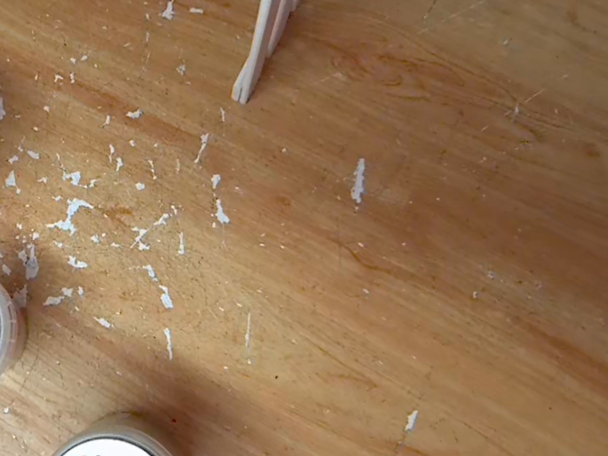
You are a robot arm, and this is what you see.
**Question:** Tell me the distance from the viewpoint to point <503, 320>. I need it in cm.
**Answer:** 41.9

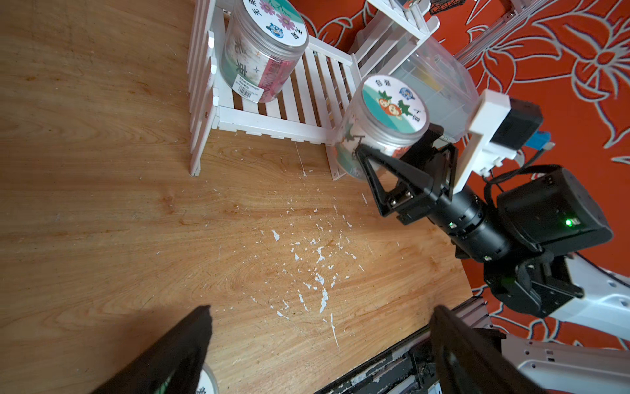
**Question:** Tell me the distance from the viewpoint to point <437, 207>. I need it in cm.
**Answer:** 23.3

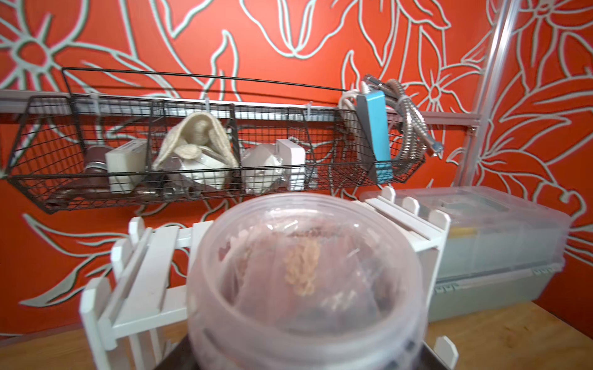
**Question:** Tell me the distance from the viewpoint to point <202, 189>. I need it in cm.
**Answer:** 29.6

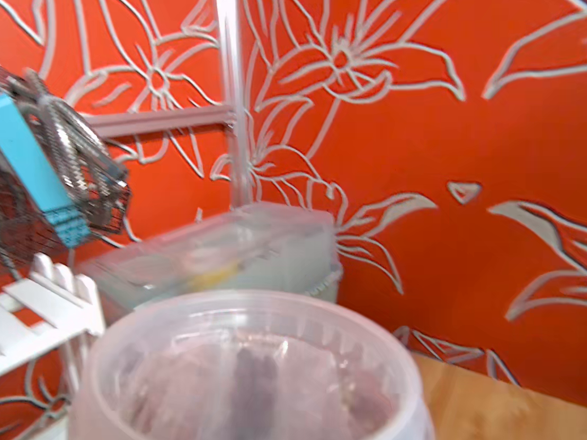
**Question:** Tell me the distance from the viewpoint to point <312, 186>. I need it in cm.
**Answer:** 74.5

